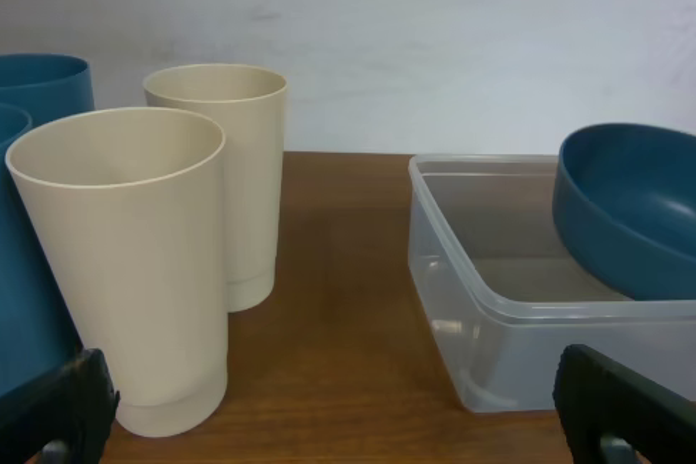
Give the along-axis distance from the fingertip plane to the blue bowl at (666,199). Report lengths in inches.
Approx. 10.5 in.
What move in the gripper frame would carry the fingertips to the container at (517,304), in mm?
You'd move 91 mm right, 74 mm down and 118 mm forward.
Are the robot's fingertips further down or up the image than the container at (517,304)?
In the image, the robot's fingertips appear further down.
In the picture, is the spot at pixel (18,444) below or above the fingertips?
In the picture, the spot at pixel (18,444) is below the fingertips.
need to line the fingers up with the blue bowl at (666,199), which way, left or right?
Right, that's it.
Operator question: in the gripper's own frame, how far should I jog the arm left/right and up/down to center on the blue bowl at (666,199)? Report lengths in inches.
It's 10.4 in right and 3.3 in down.
